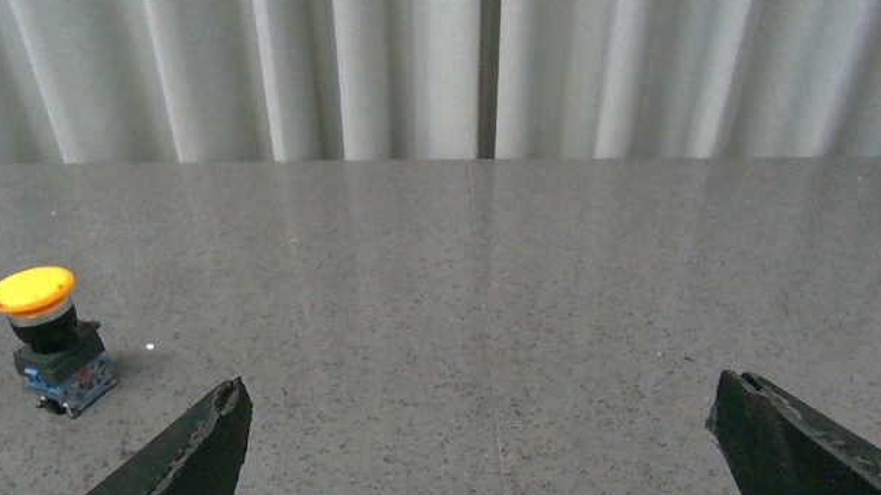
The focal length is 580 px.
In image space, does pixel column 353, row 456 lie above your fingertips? no
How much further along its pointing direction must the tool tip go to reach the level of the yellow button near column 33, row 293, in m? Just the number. 0.163
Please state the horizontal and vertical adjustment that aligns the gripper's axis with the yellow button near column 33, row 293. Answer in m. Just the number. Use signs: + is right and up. [-0.200, -0.085]
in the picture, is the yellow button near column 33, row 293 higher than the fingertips yes
